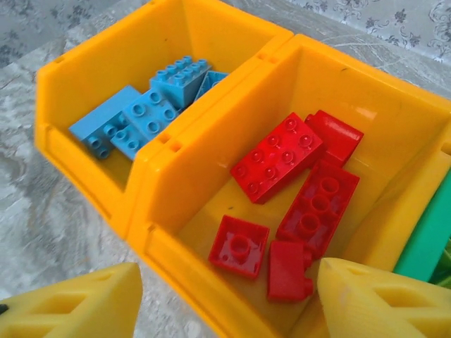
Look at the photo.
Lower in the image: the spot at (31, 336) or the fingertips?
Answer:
The spot at (31, 336).
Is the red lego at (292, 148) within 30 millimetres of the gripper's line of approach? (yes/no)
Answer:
No.
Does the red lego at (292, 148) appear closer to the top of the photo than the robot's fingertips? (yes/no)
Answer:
Yes.
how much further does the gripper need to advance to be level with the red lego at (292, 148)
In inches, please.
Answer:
4.2 inches.
